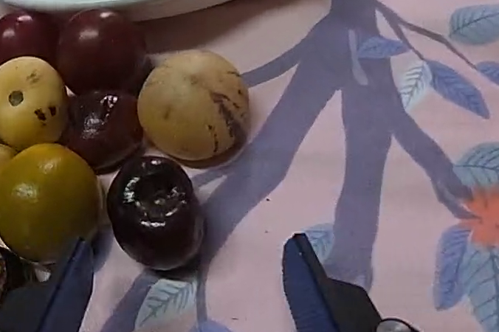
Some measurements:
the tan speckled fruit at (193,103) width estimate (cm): 4
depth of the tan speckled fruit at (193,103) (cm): 16
